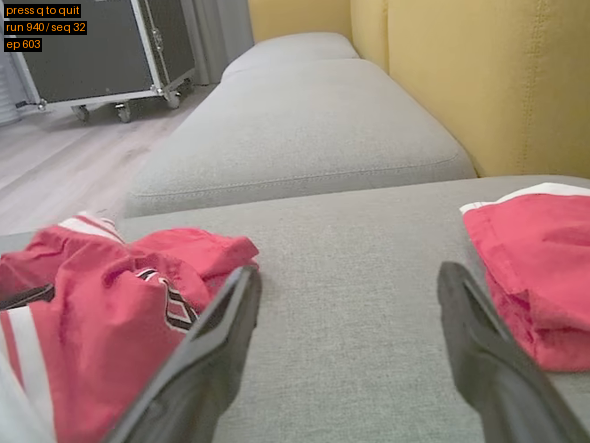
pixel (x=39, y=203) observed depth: 169.3 cm
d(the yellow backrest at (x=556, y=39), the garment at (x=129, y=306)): 56.8 cm
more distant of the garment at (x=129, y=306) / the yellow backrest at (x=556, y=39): the yellow backrest
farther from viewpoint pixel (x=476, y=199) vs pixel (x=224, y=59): pixel (x=224, y=59)
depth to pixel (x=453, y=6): 78.2 cm
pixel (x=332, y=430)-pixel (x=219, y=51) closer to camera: pixel (x=332, y=430)
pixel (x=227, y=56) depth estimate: 361.3 cm
